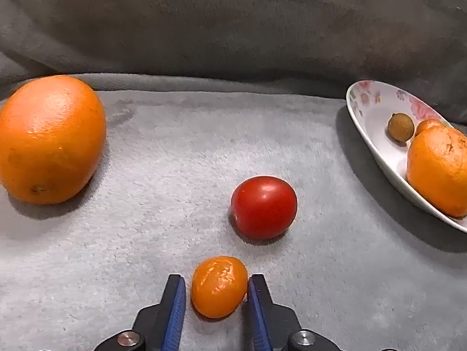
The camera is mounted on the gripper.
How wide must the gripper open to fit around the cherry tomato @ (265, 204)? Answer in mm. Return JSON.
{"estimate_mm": 33}
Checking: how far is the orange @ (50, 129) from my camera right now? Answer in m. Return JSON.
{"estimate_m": 0.110}
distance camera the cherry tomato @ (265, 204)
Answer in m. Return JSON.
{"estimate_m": 0.133}
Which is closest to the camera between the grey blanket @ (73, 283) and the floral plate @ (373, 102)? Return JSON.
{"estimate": "grey blanket"}
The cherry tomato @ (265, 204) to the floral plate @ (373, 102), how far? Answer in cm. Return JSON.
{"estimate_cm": 18.6}
